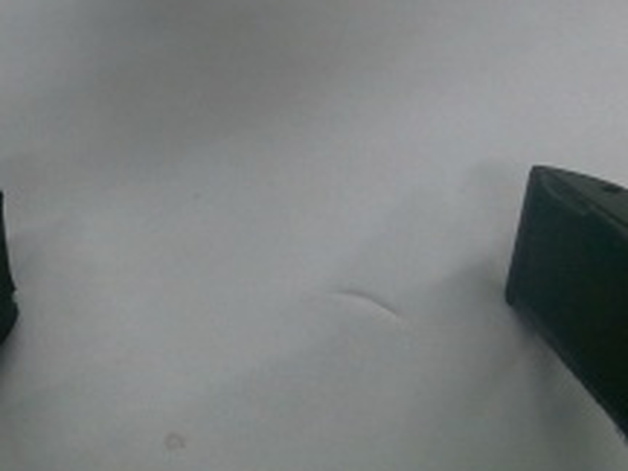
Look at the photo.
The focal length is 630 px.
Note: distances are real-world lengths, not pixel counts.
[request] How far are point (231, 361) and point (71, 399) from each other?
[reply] 26 millimeters
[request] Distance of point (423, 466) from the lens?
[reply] 100 millimeters
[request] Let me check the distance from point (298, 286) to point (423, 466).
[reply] 33 millimeters
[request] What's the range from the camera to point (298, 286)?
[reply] 107 millimeters
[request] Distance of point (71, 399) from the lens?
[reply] 95 millimeters
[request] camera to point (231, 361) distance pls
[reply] 101 millimeters
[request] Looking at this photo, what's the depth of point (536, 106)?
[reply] 128 millimeters
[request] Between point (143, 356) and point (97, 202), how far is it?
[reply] 29 millimeters
